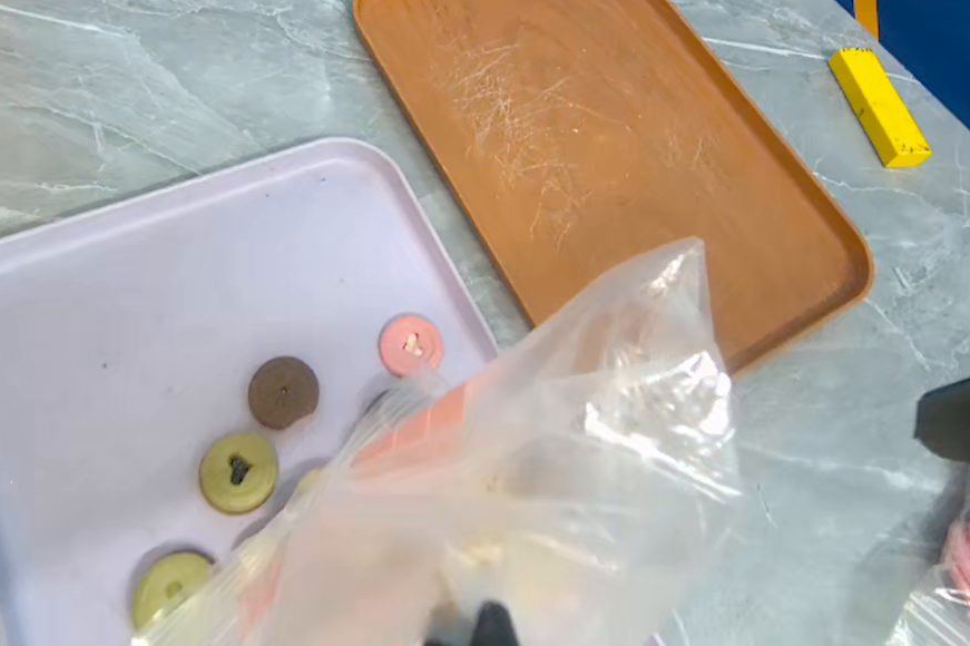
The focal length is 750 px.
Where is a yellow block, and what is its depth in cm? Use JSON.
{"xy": [878, 107], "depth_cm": 51.6}
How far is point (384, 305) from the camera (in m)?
0.370
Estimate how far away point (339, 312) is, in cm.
36.3
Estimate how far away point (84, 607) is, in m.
0.279
